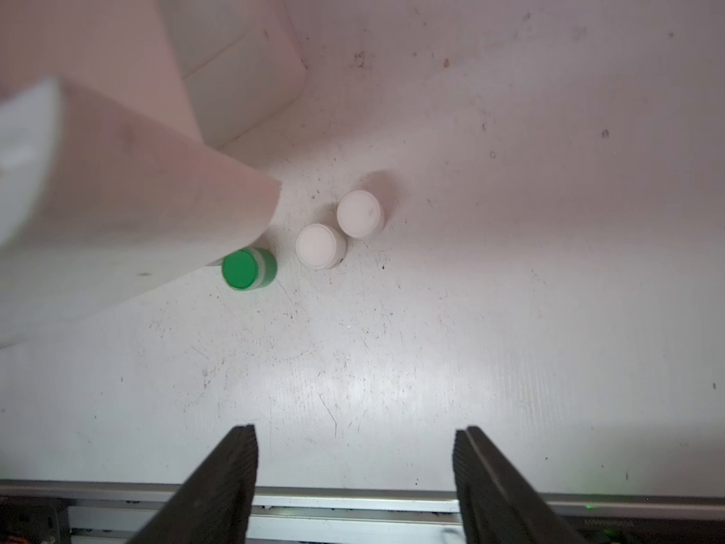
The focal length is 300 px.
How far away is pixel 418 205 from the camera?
0.818ft

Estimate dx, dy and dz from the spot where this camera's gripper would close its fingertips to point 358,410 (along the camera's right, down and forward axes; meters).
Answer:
(-0.005, 0.061, 0.168)

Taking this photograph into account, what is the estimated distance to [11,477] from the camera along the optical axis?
333 mm

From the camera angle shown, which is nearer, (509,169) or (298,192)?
(509,169)

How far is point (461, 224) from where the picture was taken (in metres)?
0.244

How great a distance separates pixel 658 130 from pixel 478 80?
13.3 cm

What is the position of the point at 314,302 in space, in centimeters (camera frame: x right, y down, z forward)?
(-4.2, 2.5, 26.7)

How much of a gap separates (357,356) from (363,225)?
4.20 inches

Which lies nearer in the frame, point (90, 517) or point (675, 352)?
point (675, 352)

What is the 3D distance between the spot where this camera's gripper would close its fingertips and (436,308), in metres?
0.167

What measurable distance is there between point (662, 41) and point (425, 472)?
35.3cm

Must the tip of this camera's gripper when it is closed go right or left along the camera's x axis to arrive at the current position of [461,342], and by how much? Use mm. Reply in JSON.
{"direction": "right", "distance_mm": 79}

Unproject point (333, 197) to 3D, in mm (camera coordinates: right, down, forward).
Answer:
(-25, -59, 261)

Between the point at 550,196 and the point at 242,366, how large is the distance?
29.2cm

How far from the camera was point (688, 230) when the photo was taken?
0.714 ft

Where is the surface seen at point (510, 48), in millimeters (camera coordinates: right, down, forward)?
(115, -161, 234)

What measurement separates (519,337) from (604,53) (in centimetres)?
20.6

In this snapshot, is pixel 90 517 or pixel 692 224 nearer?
pixel 692 224

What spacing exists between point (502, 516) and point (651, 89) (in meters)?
0.293

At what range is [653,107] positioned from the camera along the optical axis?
0.719 feet

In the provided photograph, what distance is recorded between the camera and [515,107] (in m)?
0.235

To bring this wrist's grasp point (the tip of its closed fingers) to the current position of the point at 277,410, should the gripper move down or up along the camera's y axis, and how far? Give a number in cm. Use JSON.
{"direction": "down", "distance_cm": 6.6}

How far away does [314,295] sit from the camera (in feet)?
0.875

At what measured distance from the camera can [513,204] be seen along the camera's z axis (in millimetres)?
237

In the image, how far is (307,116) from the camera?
0.864 ft
